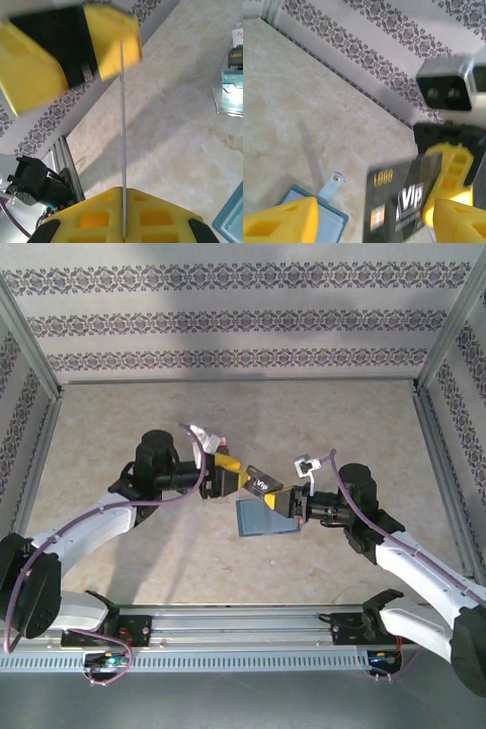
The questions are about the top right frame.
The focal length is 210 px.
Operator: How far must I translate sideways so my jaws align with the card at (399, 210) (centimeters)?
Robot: 1.4 cm to the right
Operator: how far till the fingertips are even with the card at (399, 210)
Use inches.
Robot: 0.9 in
